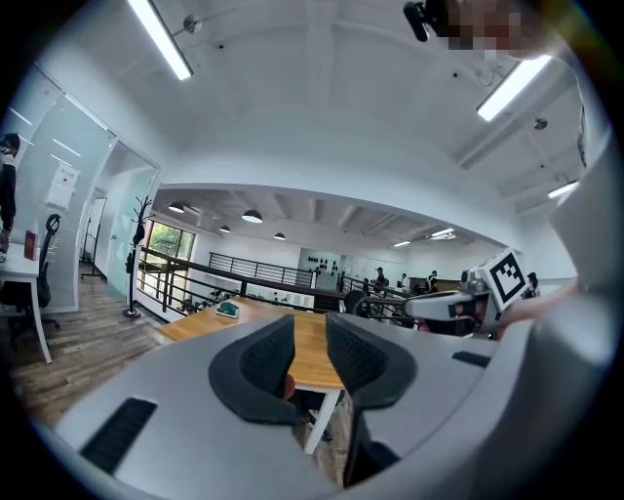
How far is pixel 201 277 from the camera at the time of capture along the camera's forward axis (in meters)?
6.343

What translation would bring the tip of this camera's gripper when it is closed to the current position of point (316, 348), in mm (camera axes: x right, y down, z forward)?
(30, 586, 692)

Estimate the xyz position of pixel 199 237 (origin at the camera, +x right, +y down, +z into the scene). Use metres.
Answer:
(-5.800, -0.381, 6.628)

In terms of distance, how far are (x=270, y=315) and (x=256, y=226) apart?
23.763 feet

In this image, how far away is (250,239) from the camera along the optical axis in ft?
25.570

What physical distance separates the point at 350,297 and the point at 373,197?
134.6 centimetres

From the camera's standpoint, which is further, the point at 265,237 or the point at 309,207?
the point at 265,237

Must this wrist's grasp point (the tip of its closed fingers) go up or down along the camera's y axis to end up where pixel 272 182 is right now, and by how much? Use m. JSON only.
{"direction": "up", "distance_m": 0.868}

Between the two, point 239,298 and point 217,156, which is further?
point 217,156

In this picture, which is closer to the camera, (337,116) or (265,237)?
(337,116)

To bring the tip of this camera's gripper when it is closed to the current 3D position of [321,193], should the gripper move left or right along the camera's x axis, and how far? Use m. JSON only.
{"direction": "right", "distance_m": 0.130}

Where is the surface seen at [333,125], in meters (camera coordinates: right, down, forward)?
(0.363, -1.839, 1.879)

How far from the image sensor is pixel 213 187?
1945mm

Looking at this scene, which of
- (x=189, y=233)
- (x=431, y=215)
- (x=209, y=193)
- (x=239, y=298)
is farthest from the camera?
(x=189, y=233)

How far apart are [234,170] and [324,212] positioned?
4.839 m

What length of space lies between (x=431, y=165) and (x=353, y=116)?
4.974 ft

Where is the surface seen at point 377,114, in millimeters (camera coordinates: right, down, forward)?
(1154, -2231, 1889)

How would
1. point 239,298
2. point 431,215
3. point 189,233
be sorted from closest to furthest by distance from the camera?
point 239,298
point 431,215
point 189,233

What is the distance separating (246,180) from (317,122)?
55.71 inches

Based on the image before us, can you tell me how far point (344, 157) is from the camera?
1827mm

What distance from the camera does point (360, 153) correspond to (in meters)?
1.835

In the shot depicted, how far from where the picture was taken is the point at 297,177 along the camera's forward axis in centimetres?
178.9

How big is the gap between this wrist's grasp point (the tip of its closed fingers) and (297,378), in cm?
66.8

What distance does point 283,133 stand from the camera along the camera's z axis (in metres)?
1.887

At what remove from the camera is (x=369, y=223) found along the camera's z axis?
6.433 metres

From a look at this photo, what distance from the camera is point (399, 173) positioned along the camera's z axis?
1.816 meters

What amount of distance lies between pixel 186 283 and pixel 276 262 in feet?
16.288
